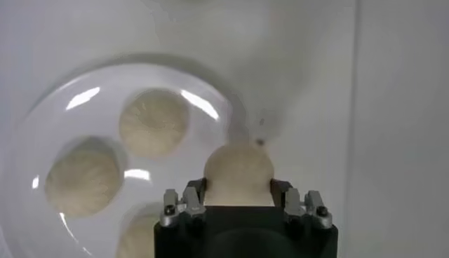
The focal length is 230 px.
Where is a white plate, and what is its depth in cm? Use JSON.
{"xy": [77, 113], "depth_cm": 28.5}
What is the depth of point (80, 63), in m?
0.301
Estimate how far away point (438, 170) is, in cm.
40.2
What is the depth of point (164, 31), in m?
0.319
